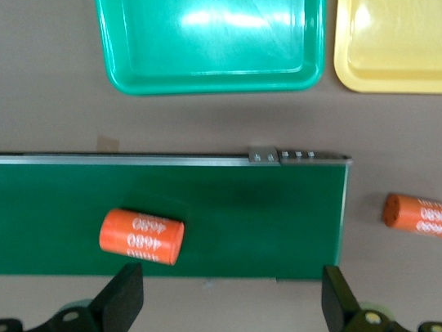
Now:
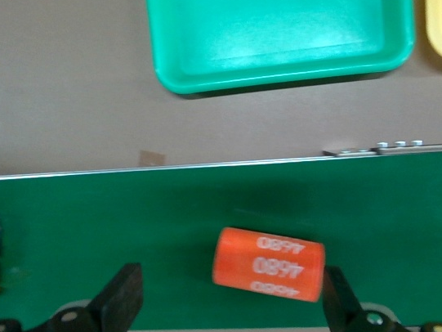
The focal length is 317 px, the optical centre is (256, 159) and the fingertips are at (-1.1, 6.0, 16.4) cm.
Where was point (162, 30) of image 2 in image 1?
[113, 37]
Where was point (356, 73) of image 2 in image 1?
[275, 89]
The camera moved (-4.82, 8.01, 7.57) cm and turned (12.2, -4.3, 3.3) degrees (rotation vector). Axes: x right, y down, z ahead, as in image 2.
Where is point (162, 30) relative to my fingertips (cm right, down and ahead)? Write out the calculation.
Match in image 1: (113, 37)
Lens distortion: small
Corrected for the turn = (113, 37) rotated by (-12.2, 4.3, -3.3) degrees = (143, 119)
Shift in y = 119 - 30 = 89 px
Pixels from centre = 119 - 159 = -40 px
Depth = (focal length · move down - pixels from centre · move ahead) / shift = (317 · 8.01 - (-40) · 7.57) / 89 = (2539.17 - (-302.8)) / 89 = 2841.97 / 89 = 31.9 cm
Right of the camera = (x - centre x) · depth / focal length = (162 - 256) · 31.9 / 317 = -9.5 cm
Down from the camera = (y - centre y) · depth / focal length = (30 - 159) · 31.9 / 317 = -13.0 cm
Offset = (right, down, depth) - fingertips = (-9.5, -13.0, 31.9) - (-1.1, 6.0, 16.4) = (-8.4, -19.0, 15.5) cm
Would closing now pinch that exact spot? no
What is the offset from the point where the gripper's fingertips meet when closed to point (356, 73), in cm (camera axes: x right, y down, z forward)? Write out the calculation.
Match in image 1: (275, 89)
Lens distortion: small
Corrected for the turn = (275, 89) rotated by (-12.2, 4.3, -3.3) degrees = (296, 156)
Shift in y = 156 - 73 = 83 px
Pixels from centre = 156 - 159 = -3 px
Depth = (focal length · move down - pixels from centre · move ahead) / shift = (317 · 8.01 - (-3) · 7.57) / 83 = (2539.17 - (-22.71)) / 83 = 2561.88 / 83 = 30.9 cm
Right of the camera = (x - centre x) · depth / focal length = (356 - 256) · 30.9 / 317 = 9.7 cm
Down from the camera = (y - centre y) · depth / focal length = (73 - 159) · 30.9 / 317 = -8.4 cm
Offset = (right, down, depth) - fingertips = (9.7, -8.4, 30.9) - (-1.1, 6.0, 16.4) = (10.8, -14.4, 14.5) cm
Would closing now pinch that exact spot? no
